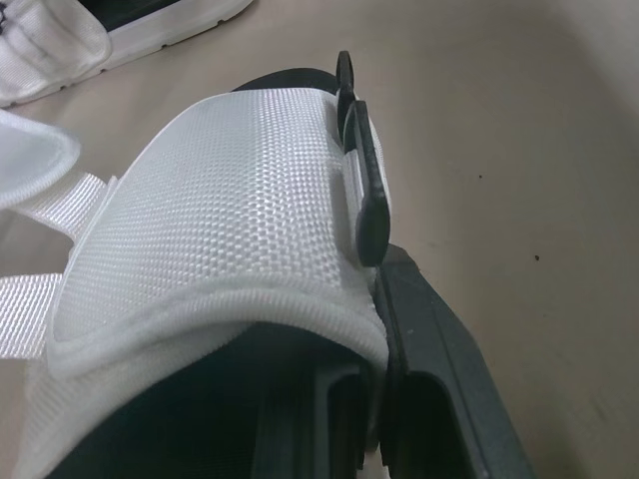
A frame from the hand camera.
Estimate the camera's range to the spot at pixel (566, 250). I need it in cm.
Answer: Looks like 11.0 cm.
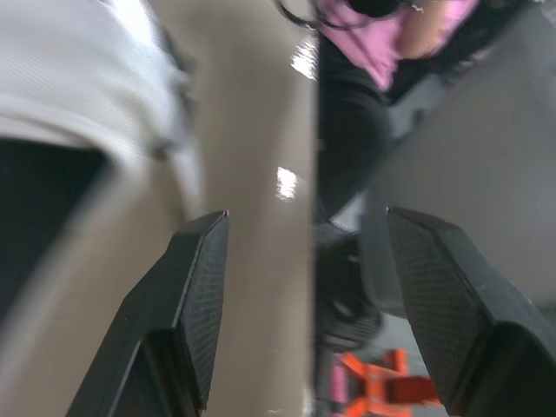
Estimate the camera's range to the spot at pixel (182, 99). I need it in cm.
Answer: Looks like 22.3 cm.
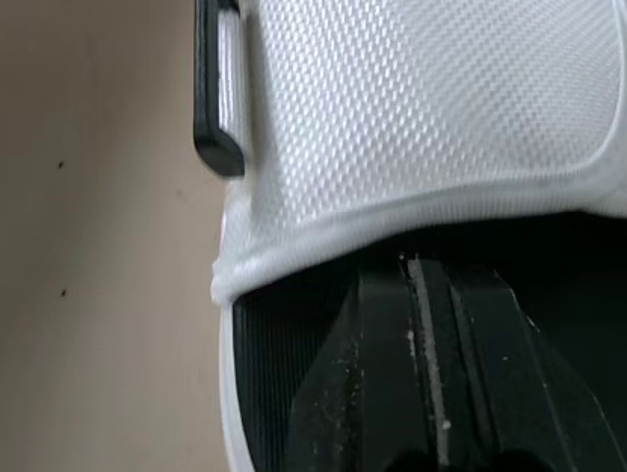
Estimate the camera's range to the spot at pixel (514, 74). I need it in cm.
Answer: Looks like 8.5 cm.
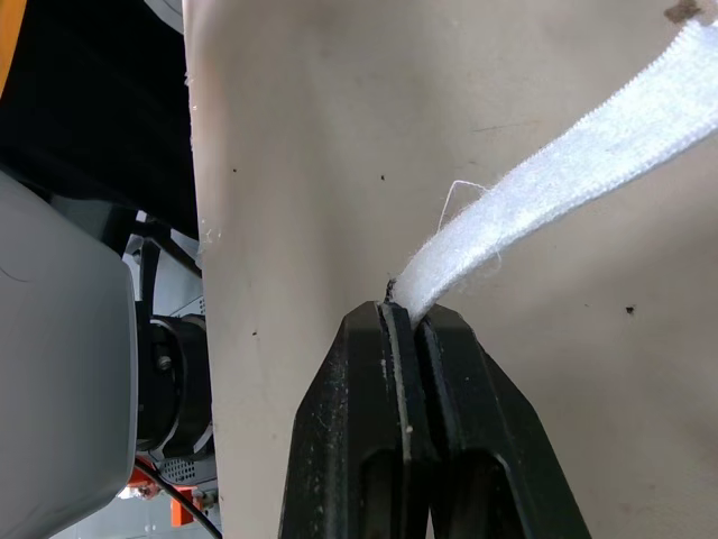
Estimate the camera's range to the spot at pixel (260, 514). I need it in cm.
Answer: Looks like 13.8 cm.
